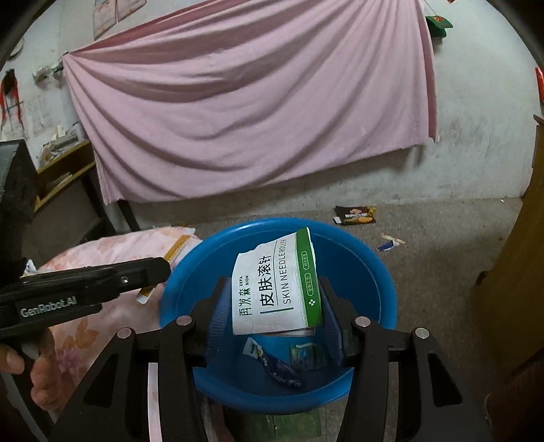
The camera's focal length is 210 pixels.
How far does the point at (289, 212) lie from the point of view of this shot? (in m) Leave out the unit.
1.141
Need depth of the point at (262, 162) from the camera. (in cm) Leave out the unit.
88.3
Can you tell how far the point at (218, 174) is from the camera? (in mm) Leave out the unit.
913
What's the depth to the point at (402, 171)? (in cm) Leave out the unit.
94.7
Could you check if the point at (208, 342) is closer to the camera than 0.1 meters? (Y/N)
Y
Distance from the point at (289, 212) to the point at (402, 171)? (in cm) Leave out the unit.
67.9
